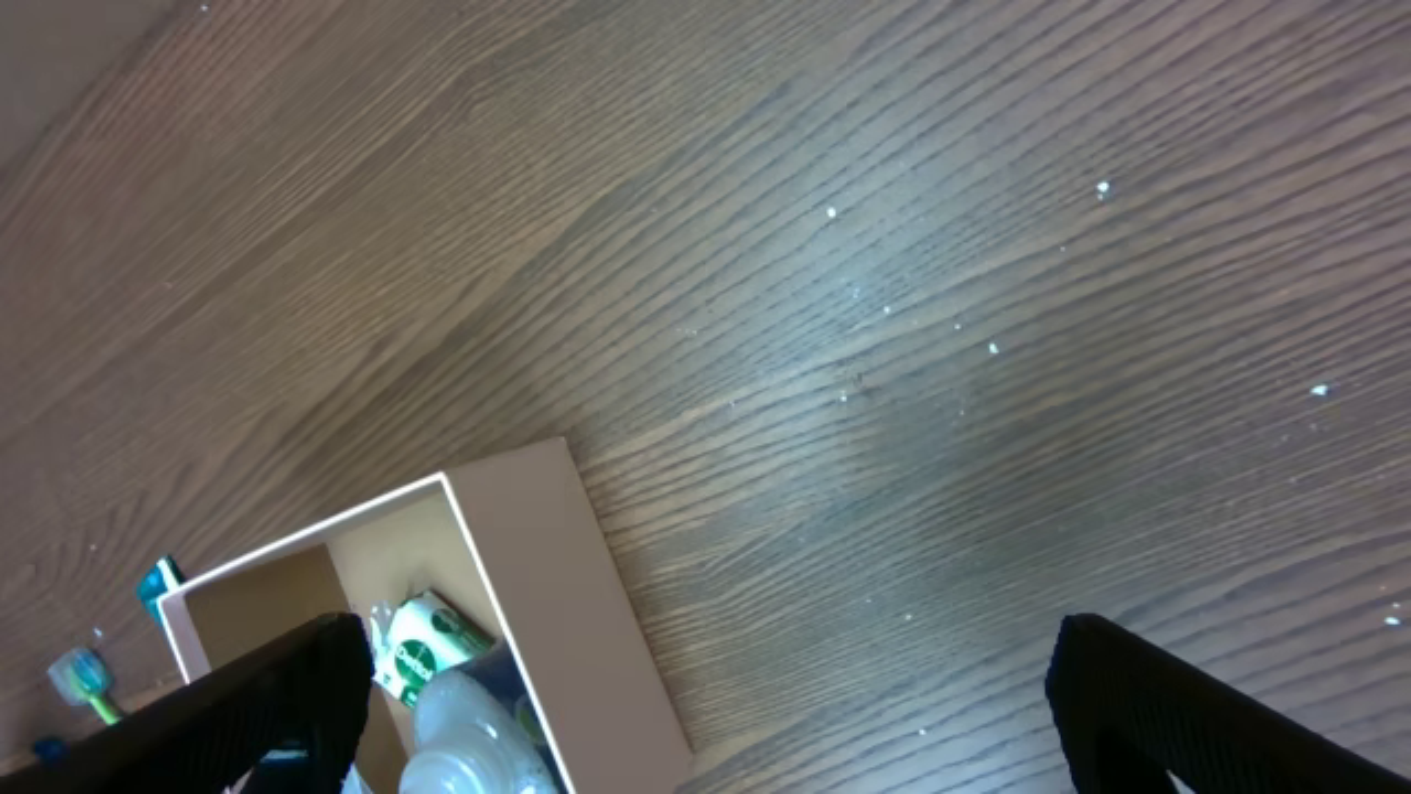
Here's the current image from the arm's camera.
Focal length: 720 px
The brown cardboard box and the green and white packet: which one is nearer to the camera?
the brown cardboard box
